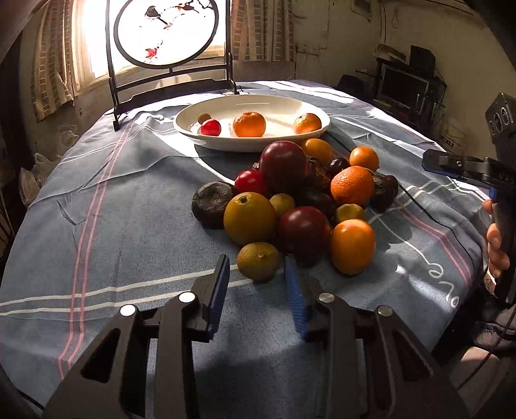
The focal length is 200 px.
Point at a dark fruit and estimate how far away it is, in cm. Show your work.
Pixel: (210, 199)
Opposite edges: (202, 225), (221, 181)
Size in pixels = sqrt((221 - 202)^2 + (225 - 181)^2) = 48 px
Actual size ≈ 4.1 cm
Distance from the camera = focal length * actual size / size in pixels = 200 * 4.1 / 48 = 17.1 cm
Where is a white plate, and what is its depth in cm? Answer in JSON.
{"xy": [280, 112], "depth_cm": 36.6}
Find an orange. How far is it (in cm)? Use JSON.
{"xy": [352, 240], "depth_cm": 11.5}
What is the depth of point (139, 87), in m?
0.881
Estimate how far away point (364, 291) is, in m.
0.107
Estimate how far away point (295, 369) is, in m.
0.073
